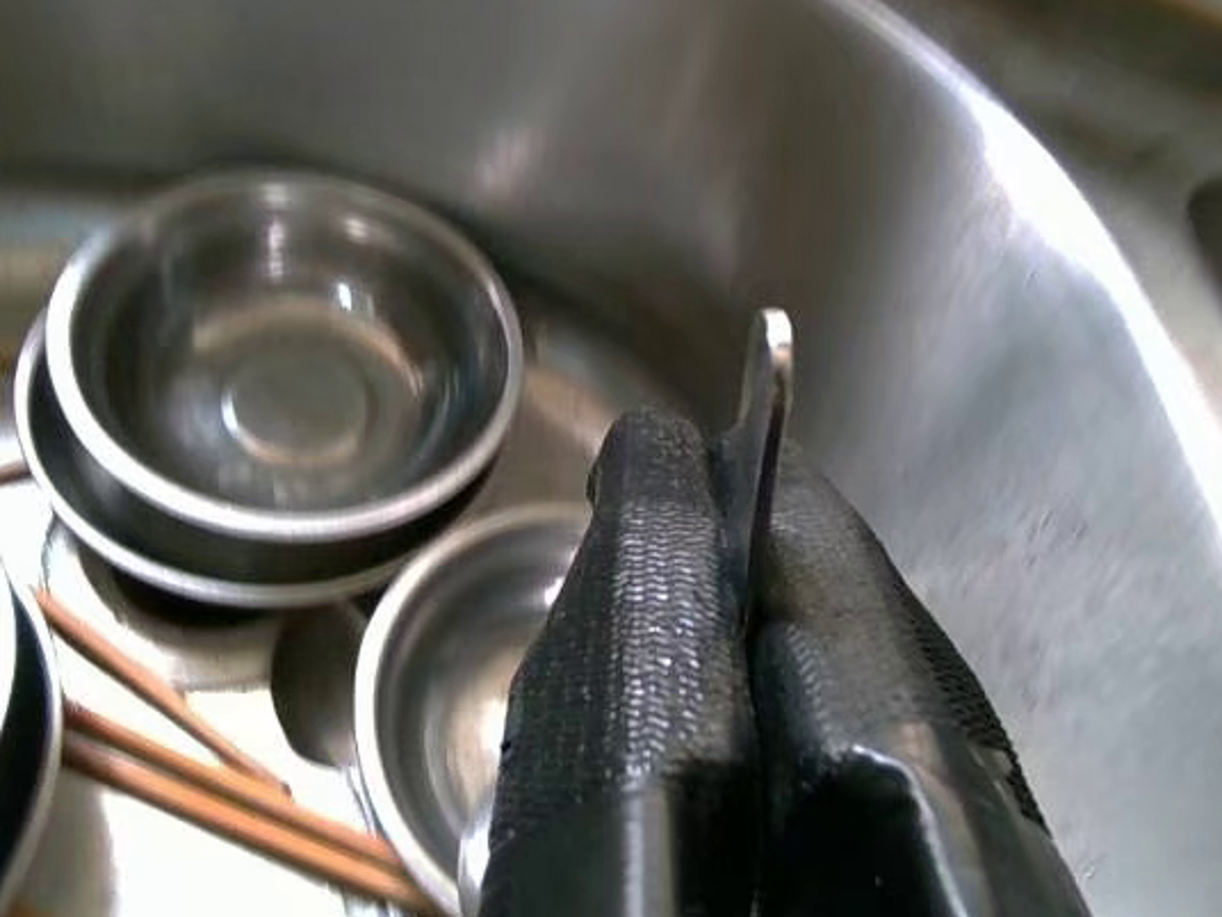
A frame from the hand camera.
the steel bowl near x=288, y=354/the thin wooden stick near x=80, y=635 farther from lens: the steel bowl
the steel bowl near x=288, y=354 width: 15.9 cm
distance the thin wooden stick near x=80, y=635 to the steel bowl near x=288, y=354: 12.7 cm
